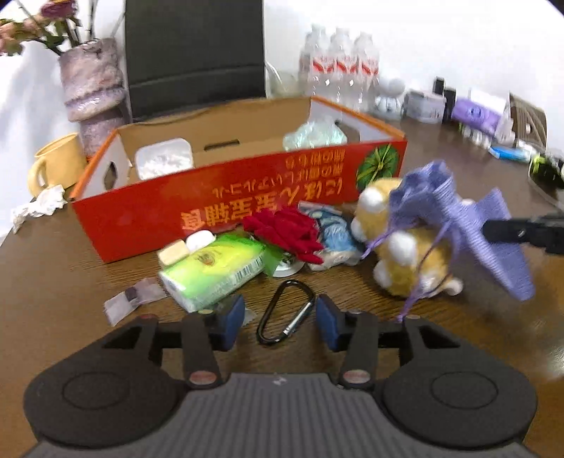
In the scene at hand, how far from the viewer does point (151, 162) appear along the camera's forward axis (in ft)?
0.837

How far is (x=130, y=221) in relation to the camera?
0.622ft

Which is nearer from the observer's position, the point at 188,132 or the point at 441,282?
the point at 441,282

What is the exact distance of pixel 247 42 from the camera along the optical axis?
0.372 meters

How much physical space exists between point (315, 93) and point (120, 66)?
0.437m

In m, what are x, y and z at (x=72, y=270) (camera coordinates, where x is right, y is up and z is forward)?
(-0.206, -0.033, 0.200)

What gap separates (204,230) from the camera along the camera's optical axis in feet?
0.738

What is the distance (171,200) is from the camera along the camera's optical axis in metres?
0.194

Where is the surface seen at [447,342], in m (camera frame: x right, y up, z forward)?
(0.057, -0.036, 0.072)

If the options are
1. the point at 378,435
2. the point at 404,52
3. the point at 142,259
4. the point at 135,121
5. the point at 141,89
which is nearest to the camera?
the point at 378,435

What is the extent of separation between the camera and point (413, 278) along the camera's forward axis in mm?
152

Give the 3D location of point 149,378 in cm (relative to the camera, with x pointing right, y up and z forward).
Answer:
(-3.3, -3.6, 5.4)

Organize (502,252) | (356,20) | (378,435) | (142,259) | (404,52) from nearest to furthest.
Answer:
(378,435)
(502,252)
(142,259)
(356,20)
(404,52)

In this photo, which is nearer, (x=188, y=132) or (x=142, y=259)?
(x=142, y=259)

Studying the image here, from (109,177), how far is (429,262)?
0.326 meters

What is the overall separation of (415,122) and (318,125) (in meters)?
0.468

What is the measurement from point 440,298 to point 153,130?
1.368ft

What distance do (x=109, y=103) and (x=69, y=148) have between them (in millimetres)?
114

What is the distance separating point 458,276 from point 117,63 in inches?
24.39

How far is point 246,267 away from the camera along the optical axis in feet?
0.555

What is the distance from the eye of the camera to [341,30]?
18.01 inches

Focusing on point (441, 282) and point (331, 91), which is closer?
point (441, 282)

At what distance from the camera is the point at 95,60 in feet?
0.978
